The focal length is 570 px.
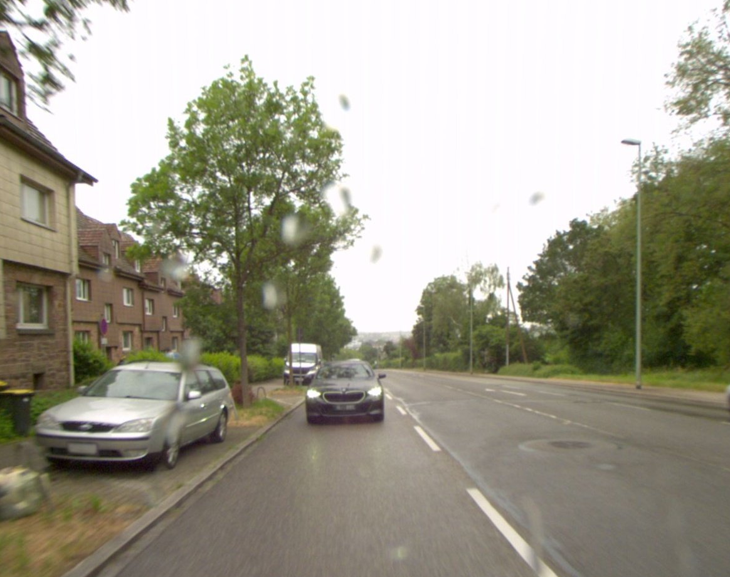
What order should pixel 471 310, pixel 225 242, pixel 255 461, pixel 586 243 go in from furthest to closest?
pixel 471 310, pixel 586 243, pixel 225 242, pixel 255 461

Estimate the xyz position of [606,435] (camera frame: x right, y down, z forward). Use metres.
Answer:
(4.79, 2.94, 11.18)

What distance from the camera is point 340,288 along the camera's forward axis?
4238 centimetres

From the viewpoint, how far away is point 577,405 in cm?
1848

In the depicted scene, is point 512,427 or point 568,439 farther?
point 512,427

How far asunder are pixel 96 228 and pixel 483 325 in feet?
150

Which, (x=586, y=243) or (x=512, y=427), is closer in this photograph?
(x=512, y=427)

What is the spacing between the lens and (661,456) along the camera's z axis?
8.86 metres

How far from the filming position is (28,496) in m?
4.98

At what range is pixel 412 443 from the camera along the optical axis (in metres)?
10.8

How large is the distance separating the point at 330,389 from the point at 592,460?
637 centimetres

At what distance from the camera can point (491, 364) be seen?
192 feet

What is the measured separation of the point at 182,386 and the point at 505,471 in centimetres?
509

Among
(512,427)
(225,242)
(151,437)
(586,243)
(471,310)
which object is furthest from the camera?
(471,310)

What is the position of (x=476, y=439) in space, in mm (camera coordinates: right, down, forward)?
(2192, 3000, 11064)

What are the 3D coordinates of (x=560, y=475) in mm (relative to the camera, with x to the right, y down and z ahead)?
(2630, 2538, 7506)

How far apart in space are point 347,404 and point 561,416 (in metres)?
5.97

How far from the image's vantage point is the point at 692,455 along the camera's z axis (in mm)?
9005

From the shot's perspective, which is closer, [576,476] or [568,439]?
[576,476]

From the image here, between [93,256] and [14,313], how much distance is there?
17.7 metres

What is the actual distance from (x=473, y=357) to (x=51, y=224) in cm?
4697

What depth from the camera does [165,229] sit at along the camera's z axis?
1376 cm

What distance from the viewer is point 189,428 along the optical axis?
840cm
